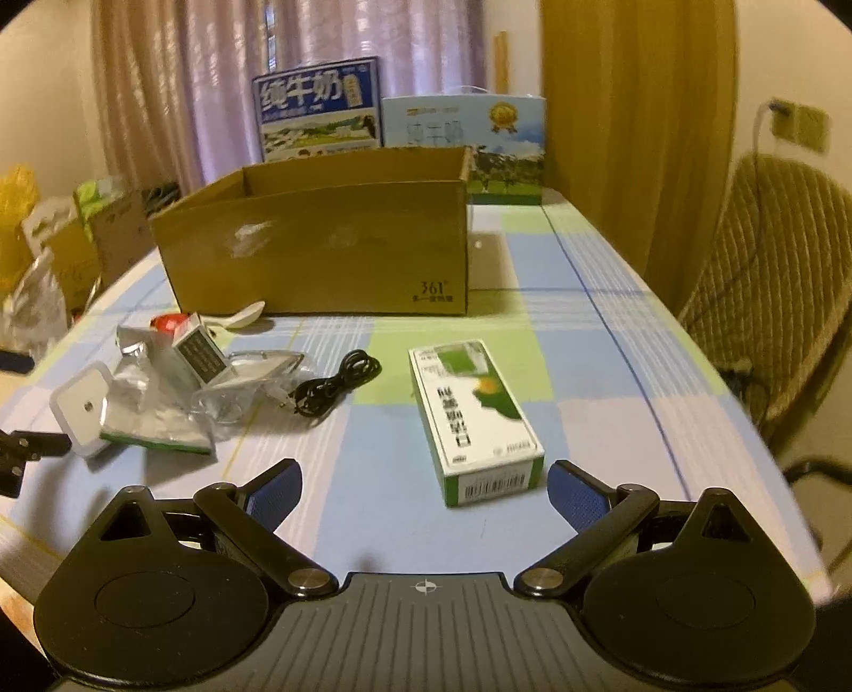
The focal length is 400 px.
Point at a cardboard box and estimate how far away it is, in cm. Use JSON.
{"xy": [353, 231], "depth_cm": 33.1}
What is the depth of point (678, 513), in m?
0.073
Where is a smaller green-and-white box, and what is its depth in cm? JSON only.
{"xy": [486, 447], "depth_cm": 20.9}
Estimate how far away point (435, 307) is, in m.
0.375
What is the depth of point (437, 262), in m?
0.344
